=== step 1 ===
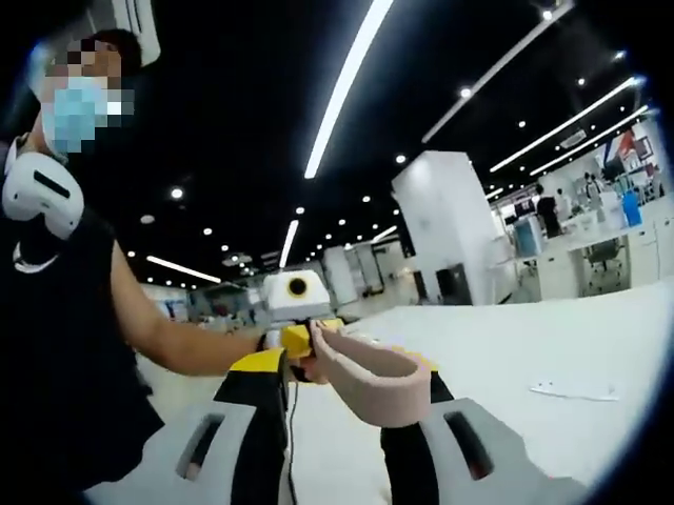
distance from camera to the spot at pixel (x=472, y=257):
2.6 m
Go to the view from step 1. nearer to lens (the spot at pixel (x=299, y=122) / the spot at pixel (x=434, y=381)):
the spot at pixel (x=434, y=381)
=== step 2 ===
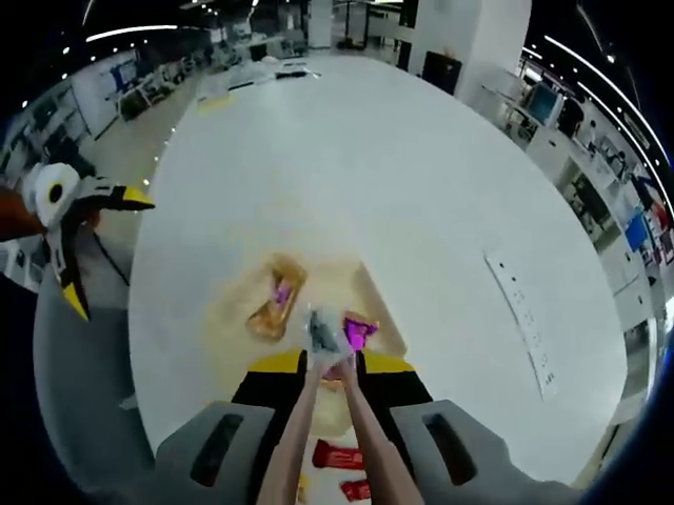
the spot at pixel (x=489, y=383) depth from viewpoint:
0.2 m
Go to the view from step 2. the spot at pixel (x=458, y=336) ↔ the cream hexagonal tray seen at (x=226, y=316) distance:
0.3 m
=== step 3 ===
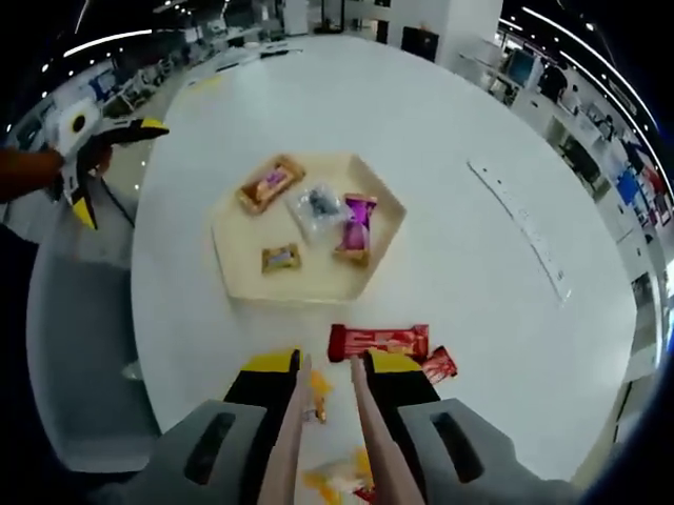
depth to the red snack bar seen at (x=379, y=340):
0.2 m
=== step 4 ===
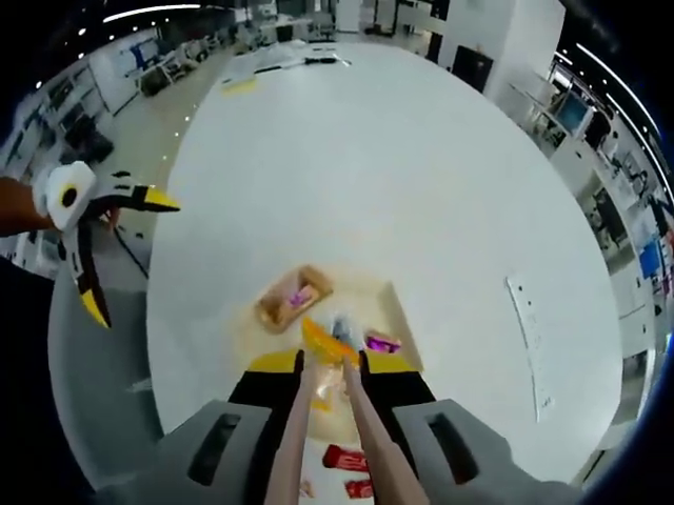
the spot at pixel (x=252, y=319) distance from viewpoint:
0.3 m
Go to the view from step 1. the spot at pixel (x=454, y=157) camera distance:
3.0 m
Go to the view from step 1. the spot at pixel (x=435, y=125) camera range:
2.5 m
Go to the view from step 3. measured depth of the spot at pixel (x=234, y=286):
0.2 m
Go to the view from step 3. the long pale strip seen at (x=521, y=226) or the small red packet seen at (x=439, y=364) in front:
the small red packet
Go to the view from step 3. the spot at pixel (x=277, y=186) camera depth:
0.3 m
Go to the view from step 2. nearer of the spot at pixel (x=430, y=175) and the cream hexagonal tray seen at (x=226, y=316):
the cream hexagonal tray seen at (x=226, y=316)
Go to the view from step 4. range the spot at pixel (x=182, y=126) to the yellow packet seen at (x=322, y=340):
3.2 m
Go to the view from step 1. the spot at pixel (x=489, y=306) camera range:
1.1 m
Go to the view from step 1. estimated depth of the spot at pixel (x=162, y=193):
2.4 m
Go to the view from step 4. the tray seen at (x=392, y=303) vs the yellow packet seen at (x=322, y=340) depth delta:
0.1 m
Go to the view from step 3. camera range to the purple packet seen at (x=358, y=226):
0.2 m
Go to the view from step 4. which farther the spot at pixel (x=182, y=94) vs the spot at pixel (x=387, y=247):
the spot at pixel (x=182, y=94)
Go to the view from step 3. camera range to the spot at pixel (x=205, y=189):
0.3 m
